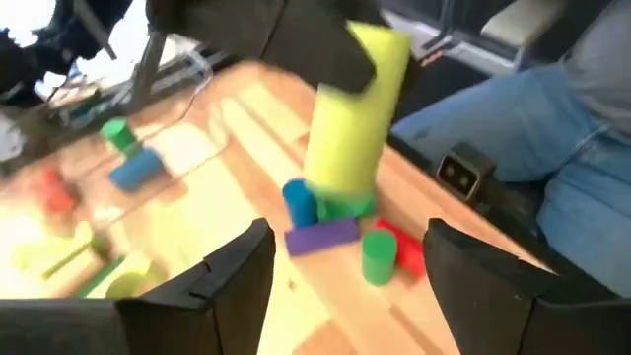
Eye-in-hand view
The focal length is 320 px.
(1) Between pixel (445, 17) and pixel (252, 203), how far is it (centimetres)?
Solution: Close to 210.8 cm.
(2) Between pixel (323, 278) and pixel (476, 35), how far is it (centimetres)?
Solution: Close to 206.7 cm.
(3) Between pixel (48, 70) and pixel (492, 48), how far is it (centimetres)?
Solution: Close to 207.7 cm.
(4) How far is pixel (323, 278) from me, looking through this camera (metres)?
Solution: It's 0.312 m away.
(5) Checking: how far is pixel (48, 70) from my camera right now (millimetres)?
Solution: 431 mm, roughly.
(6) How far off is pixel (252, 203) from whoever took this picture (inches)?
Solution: That's 14.8 in.
